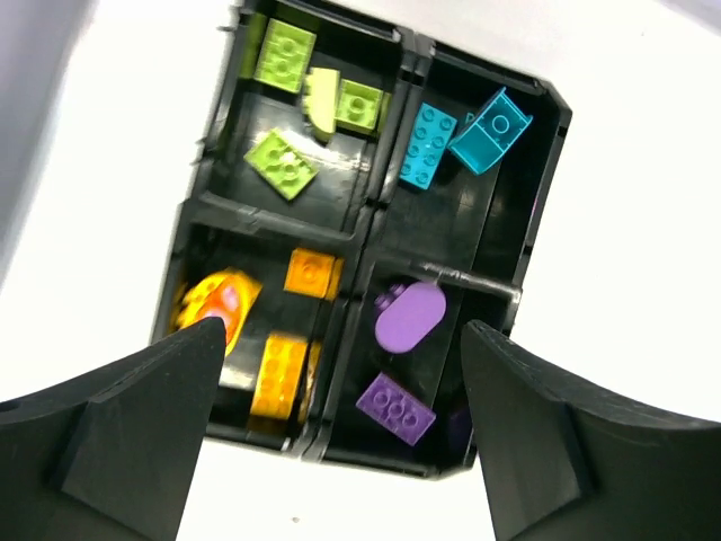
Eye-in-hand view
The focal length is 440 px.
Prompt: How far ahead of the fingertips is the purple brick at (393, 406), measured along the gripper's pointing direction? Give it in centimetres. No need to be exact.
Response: approx. 7 cm

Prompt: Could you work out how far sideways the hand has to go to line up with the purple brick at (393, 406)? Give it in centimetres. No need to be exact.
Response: right: 4 cm

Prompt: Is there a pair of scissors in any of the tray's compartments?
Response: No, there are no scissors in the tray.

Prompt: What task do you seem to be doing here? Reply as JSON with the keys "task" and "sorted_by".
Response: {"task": "sorting toy bricks into tray compartments", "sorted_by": "colour"}

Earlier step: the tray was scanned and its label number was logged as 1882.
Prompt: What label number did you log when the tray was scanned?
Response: Label number 1882.

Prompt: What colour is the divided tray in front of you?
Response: The divided tray is black.

